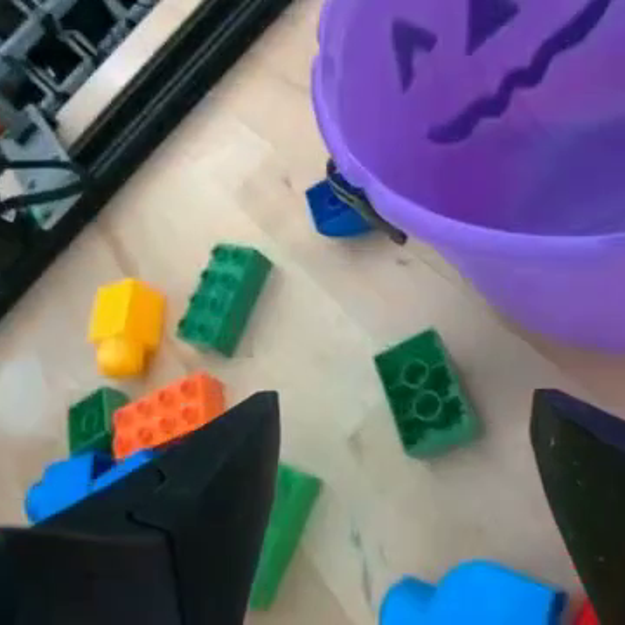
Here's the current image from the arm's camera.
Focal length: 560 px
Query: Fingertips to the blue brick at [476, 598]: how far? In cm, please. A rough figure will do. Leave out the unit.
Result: 12
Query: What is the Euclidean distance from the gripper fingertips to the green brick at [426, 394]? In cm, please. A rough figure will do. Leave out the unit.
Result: 14
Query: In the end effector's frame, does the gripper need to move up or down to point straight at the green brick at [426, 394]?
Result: down
